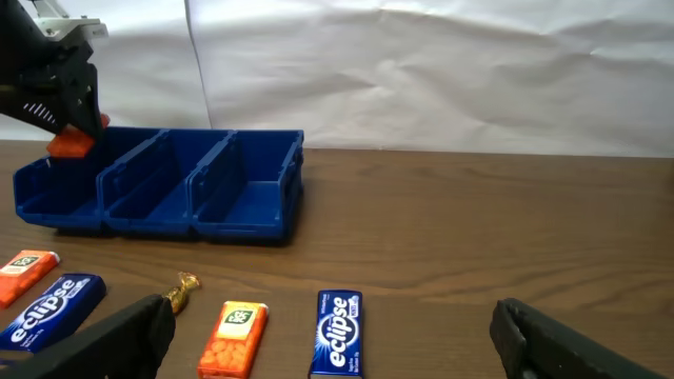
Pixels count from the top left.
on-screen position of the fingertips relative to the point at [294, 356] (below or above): above
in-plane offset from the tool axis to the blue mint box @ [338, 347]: 0.001 meters right and 0.145 meters down
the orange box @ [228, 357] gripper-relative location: 0.081 meters left, 0.153 meters down and 0.091 meters forward
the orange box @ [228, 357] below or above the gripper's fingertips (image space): below
